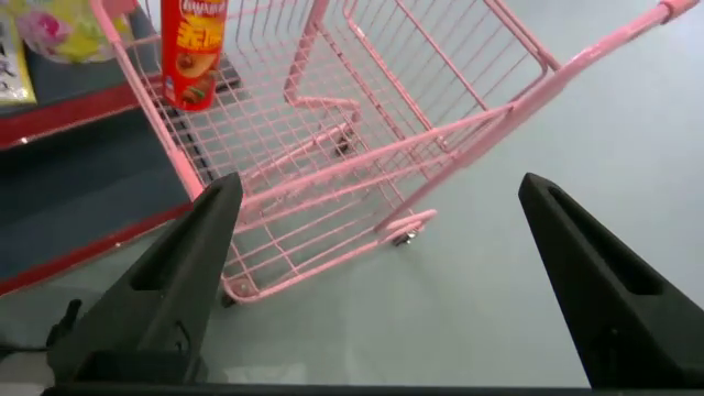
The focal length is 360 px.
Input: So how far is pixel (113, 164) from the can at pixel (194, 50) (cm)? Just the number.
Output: 68.8
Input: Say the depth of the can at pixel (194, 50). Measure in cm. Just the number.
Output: 41.0
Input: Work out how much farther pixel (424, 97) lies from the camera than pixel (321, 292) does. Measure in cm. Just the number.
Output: 38.4
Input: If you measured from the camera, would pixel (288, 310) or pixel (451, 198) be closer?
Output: pixel (288, 310)
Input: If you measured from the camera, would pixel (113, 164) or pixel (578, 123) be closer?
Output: pixel (113, 164)
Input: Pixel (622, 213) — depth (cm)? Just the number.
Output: 141.4
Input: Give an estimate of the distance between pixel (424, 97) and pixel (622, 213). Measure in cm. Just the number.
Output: 90.3
